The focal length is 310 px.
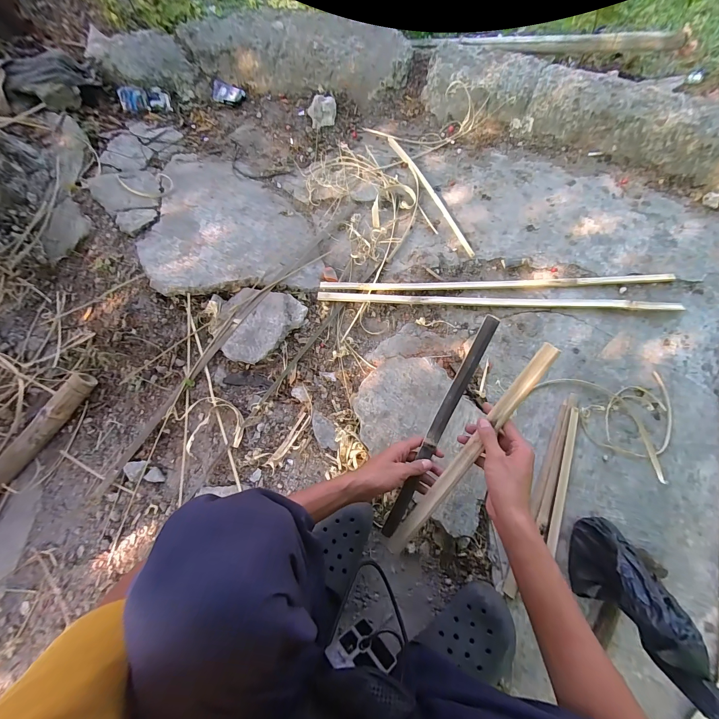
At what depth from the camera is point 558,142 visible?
97.3 cm

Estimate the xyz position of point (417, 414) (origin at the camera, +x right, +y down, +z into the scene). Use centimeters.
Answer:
(12.5, 11.7, 66.2)

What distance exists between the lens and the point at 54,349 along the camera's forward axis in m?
0.821

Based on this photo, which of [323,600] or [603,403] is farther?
[603,403]

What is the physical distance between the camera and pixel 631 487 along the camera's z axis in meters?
0.631

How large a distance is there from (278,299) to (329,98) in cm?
78.4

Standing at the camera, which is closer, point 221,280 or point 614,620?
point 614,620

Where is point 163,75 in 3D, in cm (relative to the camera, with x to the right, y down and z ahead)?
(-68.0, -98.7, 108.1)

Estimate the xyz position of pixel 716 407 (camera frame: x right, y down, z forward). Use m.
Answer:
(0.800, 0.107, 0.692)

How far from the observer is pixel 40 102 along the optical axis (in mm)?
951

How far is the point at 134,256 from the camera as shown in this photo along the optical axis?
833mm

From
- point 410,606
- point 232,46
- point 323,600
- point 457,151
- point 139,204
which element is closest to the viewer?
point 323,600

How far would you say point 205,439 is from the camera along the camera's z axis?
0.724 m

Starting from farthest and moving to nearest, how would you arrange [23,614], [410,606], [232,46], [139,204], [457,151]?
[232,46]
[457,151]
[139,204]
[23,614]
[410,606]

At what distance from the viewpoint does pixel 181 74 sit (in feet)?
3.647

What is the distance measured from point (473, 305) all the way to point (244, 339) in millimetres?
587

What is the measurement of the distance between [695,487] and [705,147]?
0.943 m

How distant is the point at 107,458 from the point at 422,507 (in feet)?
2.485

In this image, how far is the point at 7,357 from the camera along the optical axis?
833 mm

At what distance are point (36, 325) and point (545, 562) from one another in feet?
4.064

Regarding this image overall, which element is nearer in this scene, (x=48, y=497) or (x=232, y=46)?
(x=48, y=497)

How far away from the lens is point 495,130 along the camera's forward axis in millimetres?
1011

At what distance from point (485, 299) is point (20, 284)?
1.303 meters
